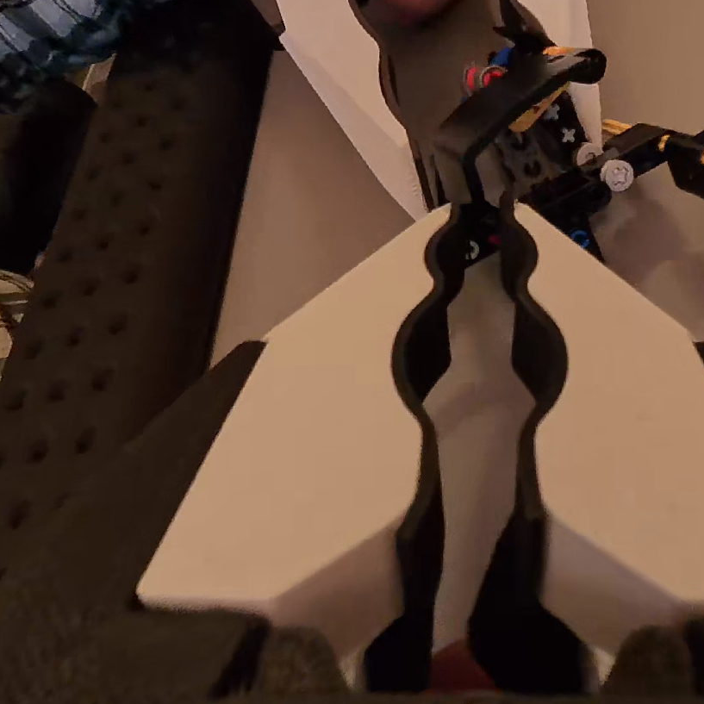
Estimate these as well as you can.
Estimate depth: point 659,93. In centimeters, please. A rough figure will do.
The depth is 19 centimeters.
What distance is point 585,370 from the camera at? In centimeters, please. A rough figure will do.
The camera is 9 centimeters from point 585,370.
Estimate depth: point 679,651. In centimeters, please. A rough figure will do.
6 centimeters from the camera.
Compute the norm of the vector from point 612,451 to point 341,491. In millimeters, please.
Roughly 30 millimeters in a straight line.
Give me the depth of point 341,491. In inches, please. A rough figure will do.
About 3 inches.
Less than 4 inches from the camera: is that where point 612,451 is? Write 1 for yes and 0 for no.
1
